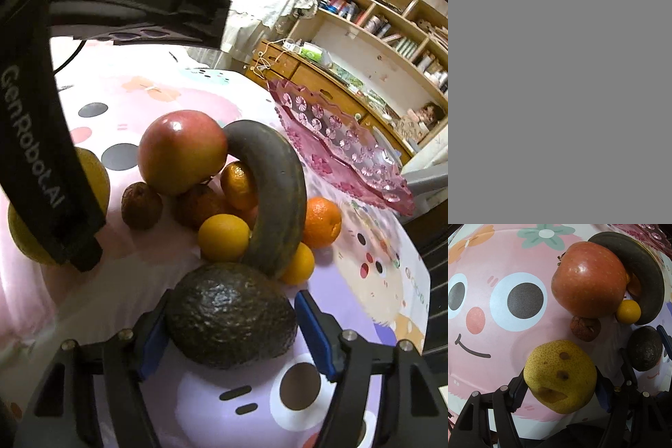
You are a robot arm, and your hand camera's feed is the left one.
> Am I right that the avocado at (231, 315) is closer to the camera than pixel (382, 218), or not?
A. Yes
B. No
A
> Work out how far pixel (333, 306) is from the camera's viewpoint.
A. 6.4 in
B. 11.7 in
A
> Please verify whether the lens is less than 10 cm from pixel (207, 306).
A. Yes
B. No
A
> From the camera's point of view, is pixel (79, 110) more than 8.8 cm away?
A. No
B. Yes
B
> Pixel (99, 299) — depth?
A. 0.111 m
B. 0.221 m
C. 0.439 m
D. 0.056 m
A
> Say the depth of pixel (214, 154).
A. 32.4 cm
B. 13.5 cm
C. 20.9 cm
B
